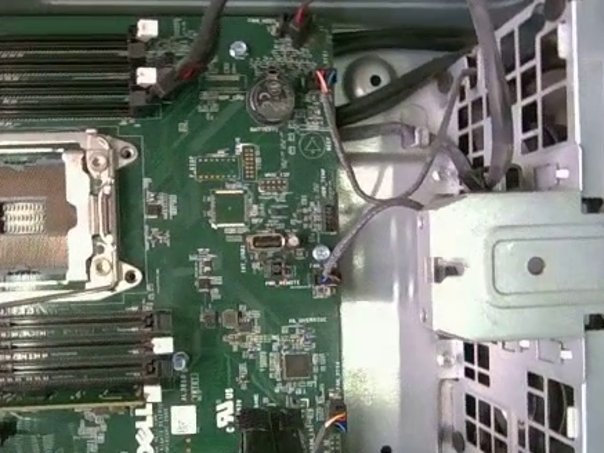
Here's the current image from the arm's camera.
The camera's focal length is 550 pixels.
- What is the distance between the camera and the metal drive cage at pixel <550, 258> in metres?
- 0.190m
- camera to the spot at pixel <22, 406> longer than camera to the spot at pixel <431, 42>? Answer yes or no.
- no
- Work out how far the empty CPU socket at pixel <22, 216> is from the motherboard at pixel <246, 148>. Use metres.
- 0.106m
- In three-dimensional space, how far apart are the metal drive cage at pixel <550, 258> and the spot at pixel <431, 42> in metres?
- 0.146m
